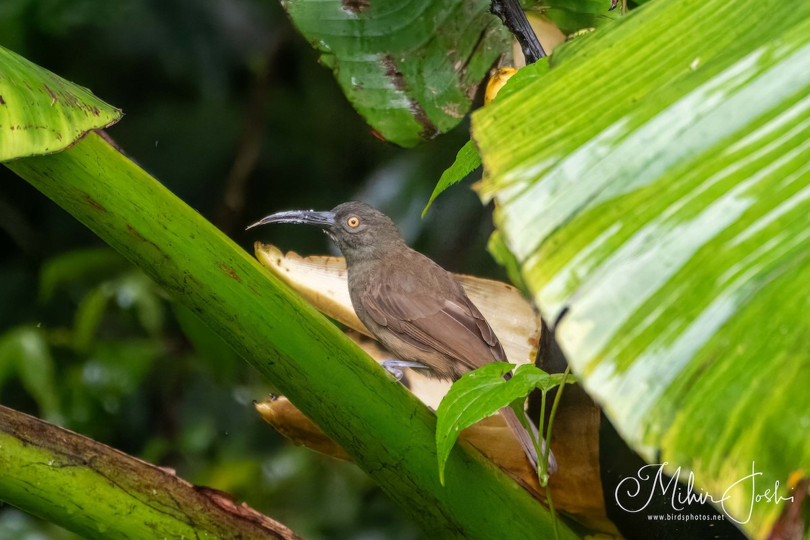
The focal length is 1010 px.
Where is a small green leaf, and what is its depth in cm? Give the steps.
Position in the image: (484, 399)
Endpoints: (436, 433), (536, 366)
Apparent span = sqrt((536 - 436)^2 + (433 - 366)^2) = 120 px
True span: about 6.2 cm
Depth = focal length * true span / apparent span = 1010 * 6.2 / 120 = 52.2 cm
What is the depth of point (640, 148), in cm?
41.8
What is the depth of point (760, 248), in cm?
40.2
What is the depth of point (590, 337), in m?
0.39
